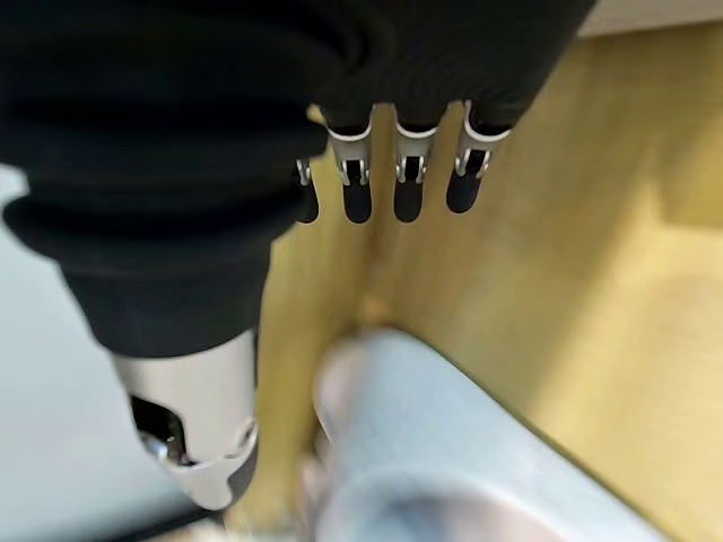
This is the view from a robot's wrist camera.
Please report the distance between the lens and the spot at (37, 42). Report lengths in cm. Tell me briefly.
Estimated at 3.3 centimetres.
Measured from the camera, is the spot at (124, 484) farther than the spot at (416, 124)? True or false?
True
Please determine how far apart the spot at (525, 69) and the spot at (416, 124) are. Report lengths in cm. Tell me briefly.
About 6.4 centimetres, straight-line.
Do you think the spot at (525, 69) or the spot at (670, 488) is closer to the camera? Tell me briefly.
The nearer one is the spot at (525, 69).
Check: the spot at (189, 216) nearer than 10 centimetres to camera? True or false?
True
